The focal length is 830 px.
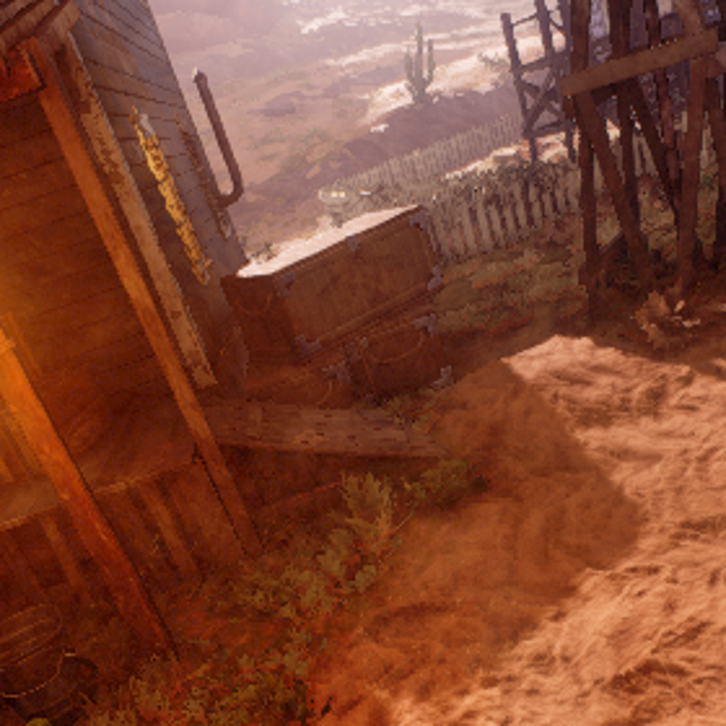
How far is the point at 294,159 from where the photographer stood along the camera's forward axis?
112 ft

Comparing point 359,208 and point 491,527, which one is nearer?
point 491,527

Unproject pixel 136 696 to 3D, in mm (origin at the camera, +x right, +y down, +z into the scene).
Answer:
(-1472, 2155, 5112)

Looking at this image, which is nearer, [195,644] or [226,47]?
[195,644]

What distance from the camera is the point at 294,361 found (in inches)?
328

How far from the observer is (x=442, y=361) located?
888 centimetres

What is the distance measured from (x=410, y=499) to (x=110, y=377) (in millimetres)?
3238

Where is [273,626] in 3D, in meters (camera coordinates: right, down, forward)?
(-0.61, 1.79, 5.43)

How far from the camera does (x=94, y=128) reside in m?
7.32

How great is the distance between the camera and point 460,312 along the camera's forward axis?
38.9 feet

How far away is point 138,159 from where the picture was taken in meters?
8.36

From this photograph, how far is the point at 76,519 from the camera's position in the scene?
5028 millimetres

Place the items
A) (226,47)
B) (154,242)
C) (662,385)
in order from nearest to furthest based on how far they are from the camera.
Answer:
1. (662,385)
2. (154,242)
3. (226,47)

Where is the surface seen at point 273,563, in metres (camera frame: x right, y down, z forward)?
(-0.68, 1.54, 6.16)

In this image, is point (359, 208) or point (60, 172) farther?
point (359, 208)

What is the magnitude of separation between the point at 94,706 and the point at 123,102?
588 centimetres

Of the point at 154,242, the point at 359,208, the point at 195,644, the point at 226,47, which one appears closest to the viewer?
the point at 195,644

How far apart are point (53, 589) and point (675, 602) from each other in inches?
182

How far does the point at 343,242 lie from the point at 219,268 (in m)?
3.35

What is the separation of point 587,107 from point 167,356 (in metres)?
5.00

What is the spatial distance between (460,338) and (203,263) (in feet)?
10.3

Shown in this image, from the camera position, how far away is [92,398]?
7366mm

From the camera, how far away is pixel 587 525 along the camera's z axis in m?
5.35
